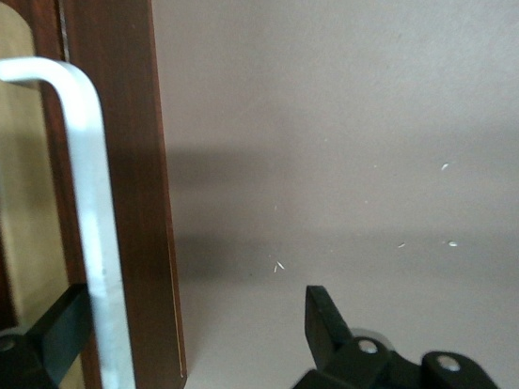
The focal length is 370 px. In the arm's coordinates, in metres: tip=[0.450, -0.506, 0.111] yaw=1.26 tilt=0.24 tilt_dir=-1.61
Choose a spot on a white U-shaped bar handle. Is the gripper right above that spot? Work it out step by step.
White U-shaped bar handle: at (79, 98)
Where the gripper would land: (243, 224)
Error right in the image ≈ -0.029 m
Error up in the image ≈ 0.091 m
Image right, in the arm's axes = (cos(yaw), sin(yaw)) = (cos(1.26), sin(1.26)) = (0.306, 0.952)
Image up, in the arm's axes = (-sin(yaw), cos(yaw)) = (-0.952, 0.306)
Move = error right × image right + error up × image up = -0.029 × (0.306, 0.952) + 0.091 × (-0.952, 0.306) = (-0.096, 0.000) m
Target = tip + move = (0.450, -0.506) + (-0.096, 0.000) = (0.354, -0.506) m
Distance to move = √((-0.096)² + 0.000²) = 0.096 m
Lined up (within 0.02 m)? 0.096 ≥ 0.02, so no
